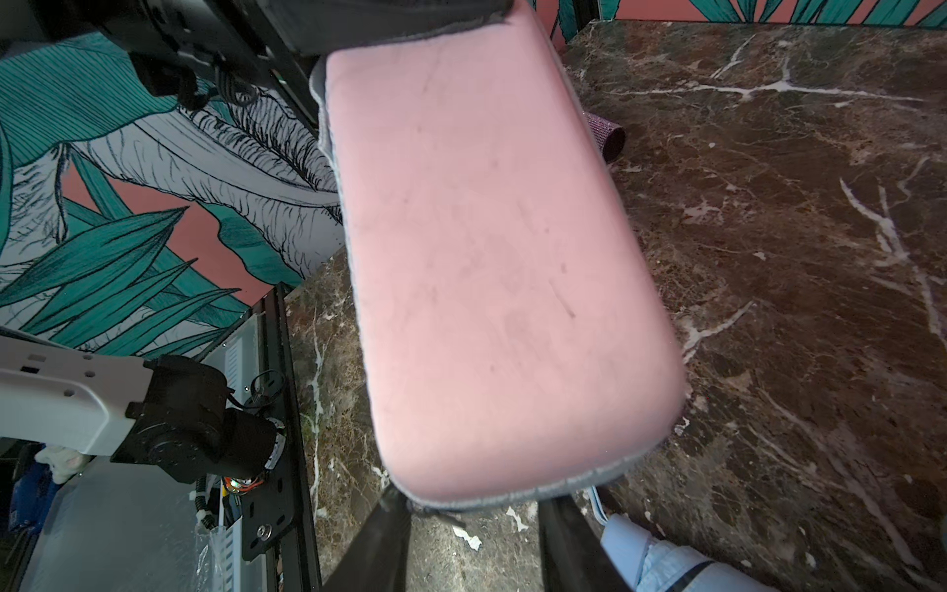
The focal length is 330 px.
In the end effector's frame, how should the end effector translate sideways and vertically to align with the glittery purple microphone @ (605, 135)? Right by 5.8 inches; up by 3.1 inches
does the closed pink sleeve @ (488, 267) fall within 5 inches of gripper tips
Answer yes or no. Yes
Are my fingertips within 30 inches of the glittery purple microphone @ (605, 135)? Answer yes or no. Yes
